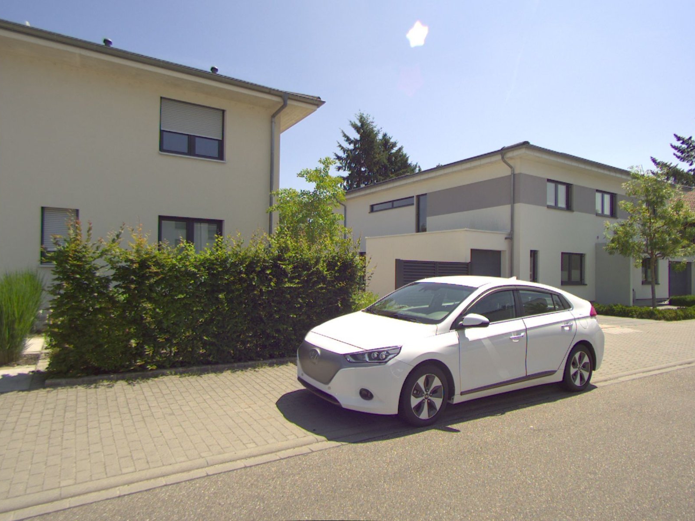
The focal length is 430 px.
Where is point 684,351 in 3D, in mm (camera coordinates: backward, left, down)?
(-8481, -6500, 1696)

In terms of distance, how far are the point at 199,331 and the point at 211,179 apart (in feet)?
19.0

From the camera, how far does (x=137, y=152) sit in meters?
10.1

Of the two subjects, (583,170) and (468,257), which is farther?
(583,170)

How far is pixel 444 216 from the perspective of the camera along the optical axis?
2135cm

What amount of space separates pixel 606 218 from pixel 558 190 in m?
3.73

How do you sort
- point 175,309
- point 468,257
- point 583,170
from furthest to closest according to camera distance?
point 583,170
point 468,257
point 175,309

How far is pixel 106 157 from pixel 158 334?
19.2ft

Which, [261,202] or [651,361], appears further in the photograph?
[261,202]

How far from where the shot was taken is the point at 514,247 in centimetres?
1814

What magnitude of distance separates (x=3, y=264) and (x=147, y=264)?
501 centimetres

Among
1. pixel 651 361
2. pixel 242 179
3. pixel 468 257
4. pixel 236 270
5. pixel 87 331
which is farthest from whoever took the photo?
pixel 468 257

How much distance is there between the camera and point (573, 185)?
20463mm

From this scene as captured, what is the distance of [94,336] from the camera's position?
5.77 m

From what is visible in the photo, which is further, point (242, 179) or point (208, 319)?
point (242, 179)

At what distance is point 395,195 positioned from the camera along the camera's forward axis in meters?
24.6

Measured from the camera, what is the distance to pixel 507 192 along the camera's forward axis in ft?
60.6

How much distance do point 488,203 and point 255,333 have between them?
15004 millimetres

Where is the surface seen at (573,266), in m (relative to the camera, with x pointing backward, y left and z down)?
(-22.05, -11.41, 0.31)

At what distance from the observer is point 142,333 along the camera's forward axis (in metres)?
6.05

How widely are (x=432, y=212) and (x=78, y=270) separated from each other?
1839 centimetres

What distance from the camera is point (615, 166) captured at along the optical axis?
23442mm

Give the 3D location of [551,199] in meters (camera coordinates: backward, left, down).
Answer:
(-19.87, -9.28, -2.67)
